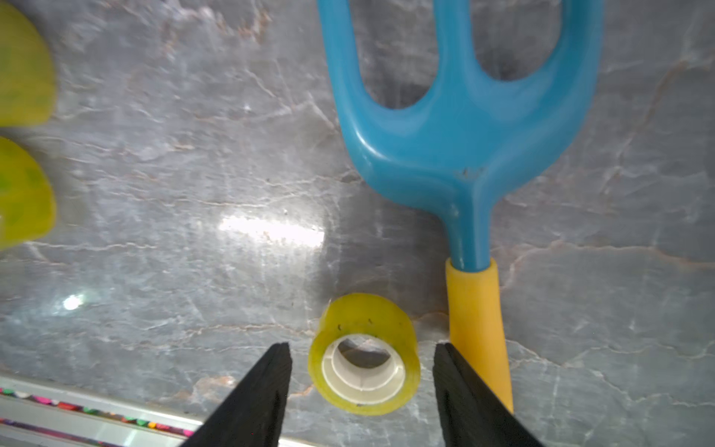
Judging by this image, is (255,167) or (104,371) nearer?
(255,167)

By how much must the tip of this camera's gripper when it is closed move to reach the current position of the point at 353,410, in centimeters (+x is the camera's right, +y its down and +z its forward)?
(-0.3, 3.1, 1.9)

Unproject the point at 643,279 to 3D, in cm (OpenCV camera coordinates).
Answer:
(11.7, 2.4, 10.3)

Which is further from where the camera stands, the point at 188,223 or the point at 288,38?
the point at 188,223

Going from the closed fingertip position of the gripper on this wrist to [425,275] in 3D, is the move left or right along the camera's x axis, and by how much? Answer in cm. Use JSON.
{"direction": "right", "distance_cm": 2.9}

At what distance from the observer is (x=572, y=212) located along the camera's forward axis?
9.8 centimetres

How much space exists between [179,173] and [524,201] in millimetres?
144

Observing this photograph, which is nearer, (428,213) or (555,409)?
(428,213)

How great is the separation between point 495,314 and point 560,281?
0.040 m

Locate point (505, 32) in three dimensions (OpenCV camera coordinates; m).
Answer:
(0.049, -0.058, 0.084)

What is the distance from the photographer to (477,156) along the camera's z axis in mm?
74

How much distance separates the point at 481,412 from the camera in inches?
2.48

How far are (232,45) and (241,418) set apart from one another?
111mm

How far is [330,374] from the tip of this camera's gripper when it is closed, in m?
0.025

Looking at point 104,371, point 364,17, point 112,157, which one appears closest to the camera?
point 364,17

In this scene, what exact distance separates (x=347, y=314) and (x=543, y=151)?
0.087 m

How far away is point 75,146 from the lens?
10.9cm

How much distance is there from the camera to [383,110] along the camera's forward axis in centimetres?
7.6

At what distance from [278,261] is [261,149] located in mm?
47

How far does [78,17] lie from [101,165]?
0.052 meters

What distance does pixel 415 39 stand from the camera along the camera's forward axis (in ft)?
0.285

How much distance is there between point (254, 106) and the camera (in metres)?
0.098

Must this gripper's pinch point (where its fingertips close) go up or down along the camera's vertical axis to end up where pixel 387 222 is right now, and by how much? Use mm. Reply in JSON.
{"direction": "up", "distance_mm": 49}

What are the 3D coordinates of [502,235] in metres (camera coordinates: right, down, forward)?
(0.059, 0.007, 0.103)

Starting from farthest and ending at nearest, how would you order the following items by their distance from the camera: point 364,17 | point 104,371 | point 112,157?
point 104,371
point 112,157
point 364,17

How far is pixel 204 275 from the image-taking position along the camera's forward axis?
0.401 ft

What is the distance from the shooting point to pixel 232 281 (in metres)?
0.122
